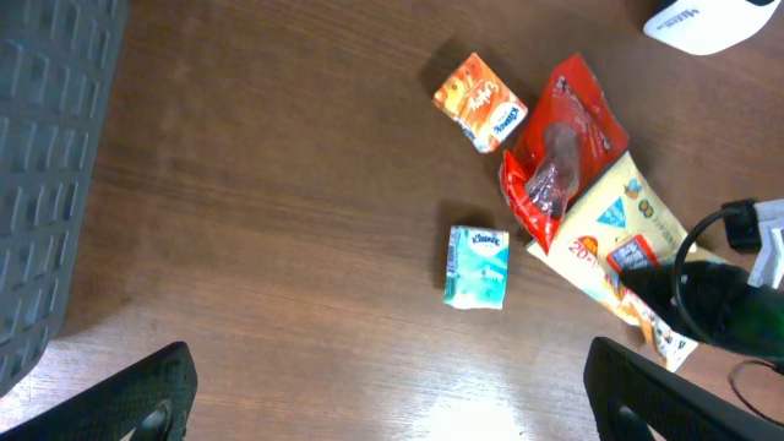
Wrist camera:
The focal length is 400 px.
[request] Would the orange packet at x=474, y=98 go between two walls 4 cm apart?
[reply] nope
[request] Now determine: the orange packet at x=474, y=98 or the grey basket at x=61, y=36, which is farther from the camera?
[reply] the orange packet
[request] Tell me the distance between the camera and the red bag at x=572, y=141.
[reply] 37 cm
